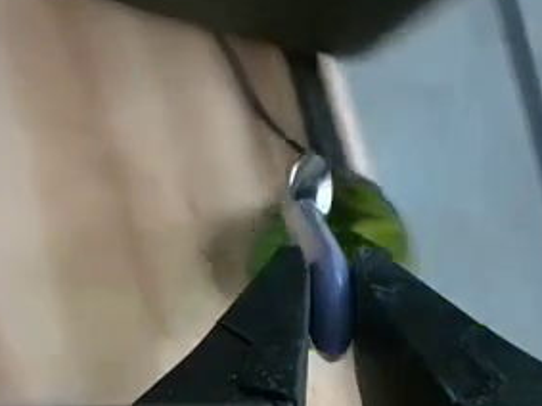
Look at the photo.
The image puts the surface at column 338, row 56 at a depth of 42.1 centimetres.
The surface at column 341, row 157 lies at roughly 44.3 centimetres from the camera.
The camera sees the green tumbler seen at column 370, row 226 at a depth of 33.7 centimetres.
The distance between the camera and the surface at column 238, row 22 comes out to 39.7 centimetres.
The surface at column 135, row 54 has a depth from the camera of 40.3 centimetres.
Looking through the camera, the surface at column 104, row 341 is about 38.4 centimetres away.
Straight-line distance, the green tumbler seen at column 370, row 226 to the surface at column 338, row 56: 14.0 centimetres.
